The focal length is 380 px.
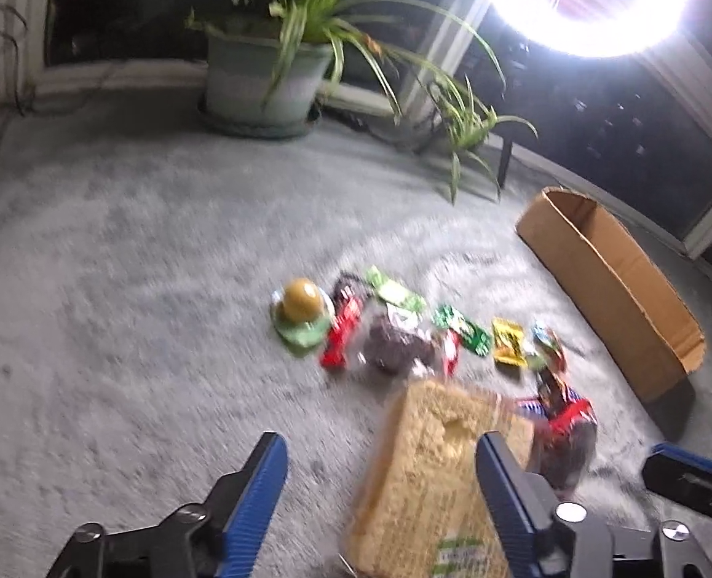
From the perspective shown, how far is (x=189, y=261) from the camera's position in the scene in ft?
0.826

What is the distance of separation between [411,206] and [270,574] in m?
0.343

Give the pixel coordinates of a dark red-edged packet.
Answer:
[565,442]

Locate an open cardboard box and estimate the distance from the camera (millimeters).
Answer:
[612,282], 315 millimeters

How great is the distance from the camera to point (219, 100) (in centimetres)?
36.1

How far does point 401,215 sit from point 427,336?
16.5cm

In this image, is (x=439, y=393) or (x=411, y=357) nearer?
(x=439, y=393)

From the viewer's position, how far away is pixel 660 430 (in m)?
0.278

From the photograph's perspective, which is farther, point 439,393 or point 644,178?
point 644,178

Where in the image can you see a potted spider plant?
(267, 67)

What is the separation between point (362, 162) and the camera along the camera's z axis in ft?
1.377

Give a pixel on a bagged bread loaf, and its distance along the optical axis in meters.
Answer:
(427, 485), 0.154 meters

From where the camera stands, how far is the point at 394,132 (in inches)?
19.95

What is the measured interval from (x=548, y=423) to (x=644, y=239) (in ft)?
2.417

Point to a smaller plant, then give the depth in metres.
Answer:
(465, 123), 0.400 metres

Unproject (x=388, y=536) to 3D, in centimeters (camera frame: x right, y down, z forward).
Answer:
(1.2, 10.5, 13.6)

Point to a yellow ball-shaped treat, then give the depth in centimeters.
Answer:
[302,297], 23.7 centimeters

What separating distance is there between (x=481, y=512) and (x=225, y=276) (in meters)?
0.216

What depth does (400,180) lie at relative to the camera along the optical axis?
0.418 metres

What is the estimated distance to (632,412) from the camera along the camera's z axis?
283mm

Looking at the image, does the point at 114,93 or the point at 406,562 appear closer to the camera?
the point at 406,562

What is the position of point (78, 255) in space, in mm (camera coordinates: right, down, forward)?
(-206, -32, 226)

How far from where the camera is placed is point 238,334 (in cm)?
22.5
